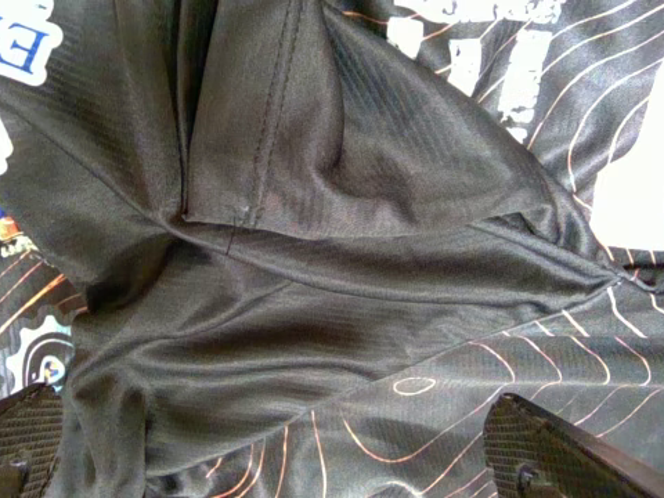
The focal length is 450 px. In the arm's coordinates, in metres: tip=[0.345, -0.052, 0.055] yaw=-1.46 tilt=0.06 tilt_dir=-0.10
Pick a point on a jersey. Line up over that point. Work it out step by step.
Jersey: pixel (289, 277)
Spot straight below the gripper: (272, 281)
Error right in the image ≈ 0.005 m
Error up in the image ≈ 0.002 m
Image right, in the arm's axes = (cos(yaw), sin(yaw)) = (cos(-1.46), sin(-1.46)) = (0.111, -0.994)
Image up, in the arm's axes = (-sin(yaw), cos(yaw)) = (0.994, 0.111)
Move = error right * image right + error up * image up = 0.005 * (0.111, -0.994) + 0.002 * (0.994, 0.111) = (0.003, -0.005) m
Goal = tip + move = (0.345, -0.052) + (0.003, -0.005) = (0.348, -0.057) m
Length of the move = sqrt(0.003^2 + (-0.005)^2) = 0.006 m
Lined up already (within 0.02 m)? 0.006 < 0.02, so yes
